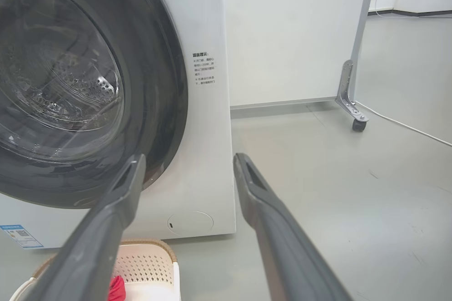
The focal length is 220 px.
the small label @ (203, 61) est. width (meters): 0.031
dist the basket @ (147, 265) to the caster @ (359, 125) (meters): 0.900
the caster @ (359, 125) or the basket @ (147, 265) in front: basket
